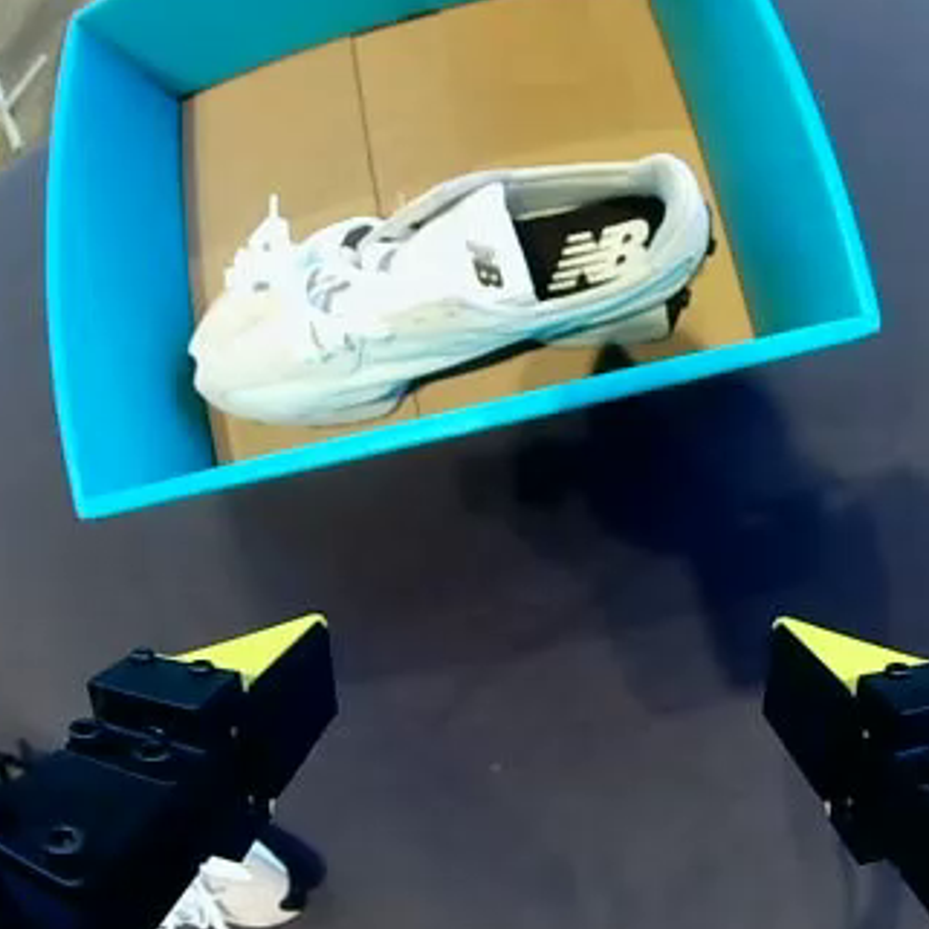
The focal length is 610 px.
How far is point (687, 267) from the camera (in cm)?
26.8
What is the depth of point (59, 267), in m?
0.226
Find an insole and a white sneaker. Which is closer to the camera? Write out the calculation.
Insole: pixel (580, 247), depth ≈ 31.7 cm
White sneaker: pixel (502, 261), depth ≈ 25.2 cm
Comparison: 25.2 < 31.7
Answer: white sneaker
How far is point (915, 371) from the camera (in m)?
0.363
